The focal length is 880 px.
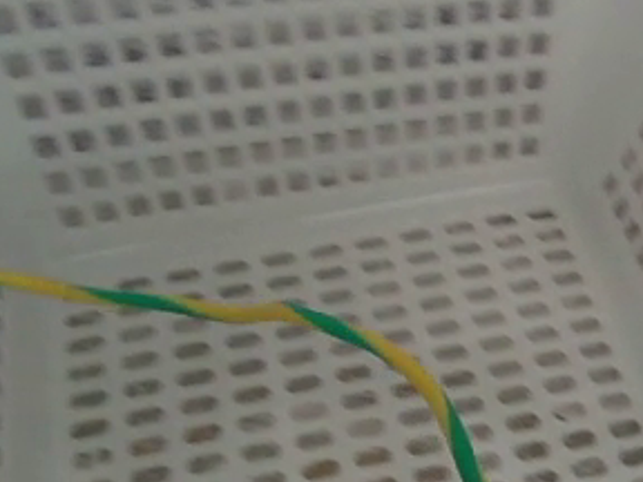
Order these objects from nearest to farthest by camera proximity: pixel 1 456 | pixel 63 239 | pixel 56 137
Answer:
pixel 1 456, pixel 56 137, pixel 63 239

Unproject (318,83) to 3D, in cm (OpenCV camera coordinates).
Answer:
(0.0, -5.0, 28.3)

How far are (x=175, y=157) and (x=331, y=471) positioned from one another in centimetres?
11.1

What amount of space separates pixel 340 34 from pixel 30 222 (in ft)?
0.378

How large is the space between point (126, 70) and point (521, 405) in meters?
0.156

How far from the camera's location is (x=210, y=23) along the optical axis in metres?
0.264

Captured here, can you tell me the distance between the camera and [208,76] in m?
0.278

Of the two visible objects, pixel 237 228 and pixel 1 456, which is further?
pixel 237 228

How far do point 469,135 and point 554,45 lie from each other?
0.142ft

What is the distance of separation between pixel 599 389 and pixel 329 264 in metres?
0.099

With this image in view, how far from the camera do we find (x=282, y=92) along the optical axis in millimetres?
282

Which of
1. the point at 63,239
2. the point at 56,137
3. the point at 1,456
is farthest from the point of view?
the point at 63,239

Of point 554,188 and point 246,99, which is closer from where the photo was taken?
point 246,99

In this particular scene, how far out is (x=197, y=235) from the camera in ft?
1.016

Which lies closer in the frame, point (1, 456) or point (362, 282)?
point (1, 456)

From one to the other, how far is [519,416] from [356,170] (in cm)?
10.2

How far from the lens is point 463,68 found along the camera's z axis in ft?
0.936

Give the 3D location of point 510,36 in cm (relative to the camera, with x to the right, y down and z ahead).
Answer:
(6.2, -6.7, 28.1)

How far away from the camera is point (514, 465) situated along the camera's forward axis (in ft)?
0.850

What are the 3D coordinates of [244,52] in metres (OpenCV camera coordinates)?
(-0.022, -0.057, 0.272)

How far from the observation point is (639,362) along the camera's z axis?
0.275 metres

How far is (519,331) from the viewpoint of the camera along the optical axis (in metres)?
0.285

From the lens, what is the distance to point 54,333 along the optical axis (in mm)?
291
